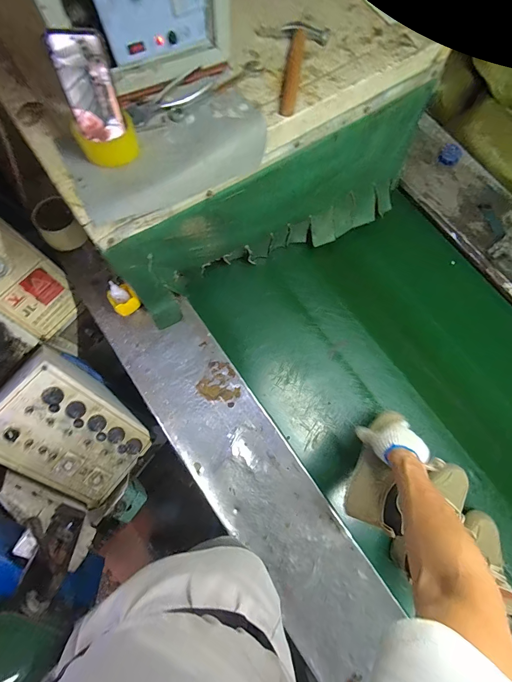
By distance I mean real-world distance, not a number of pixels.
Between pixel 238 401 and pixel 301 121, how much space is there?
61.8 cm

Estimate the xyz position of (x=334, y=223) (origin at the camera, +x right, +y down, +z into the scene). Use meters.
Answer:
(0.230, -0.344, 0.944)

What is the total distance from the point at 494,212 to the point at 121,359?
1.17 metres

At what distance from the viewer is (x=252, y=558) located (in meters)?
0.52

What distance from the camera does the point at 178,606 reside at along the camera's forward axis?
1.306 feet

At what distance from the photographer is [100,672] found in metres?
0.28

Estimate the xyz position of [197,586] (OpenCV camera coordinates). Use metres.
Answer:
(-0.077, 0.322, 0.422)

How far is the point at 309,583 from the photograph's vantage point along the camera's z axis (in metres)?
0.70

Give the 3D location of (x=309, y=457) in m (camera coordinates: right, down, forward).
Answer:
(0.137, 0.298, 0.825)

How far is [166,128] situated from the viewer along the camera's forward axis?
23.19 inches

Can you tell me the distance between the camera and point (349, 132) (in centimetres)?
73.8

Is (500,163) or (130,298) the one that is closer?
(130,298)

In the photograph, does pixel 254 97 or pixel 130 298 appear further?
pixel 130 298

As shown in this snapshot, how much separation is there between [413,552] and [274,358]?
55.2 centimetres

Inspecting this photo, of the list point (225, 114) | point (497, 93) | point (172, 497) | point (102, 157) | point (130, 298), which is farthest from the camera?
point (497, 93)

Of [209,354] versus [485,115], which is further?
[485,115]

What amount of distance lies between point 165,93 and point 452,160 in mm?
896

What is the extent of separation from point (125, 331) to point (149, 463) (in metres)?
0.77

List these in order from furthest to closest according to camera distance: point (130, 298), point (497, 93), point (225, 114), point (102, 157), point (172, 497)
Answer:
1. point (497, 93)
2. point (172, 497)
3. point (130, 298)
4. point (225, 114)
5. point (102, 157)

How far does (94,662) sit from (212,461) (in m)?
0.46

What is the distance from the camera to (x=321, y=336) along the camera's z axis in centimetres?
90.0

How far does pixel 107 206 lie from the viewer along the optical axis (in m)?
0.53

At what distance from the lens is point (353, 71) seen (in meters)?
0.65
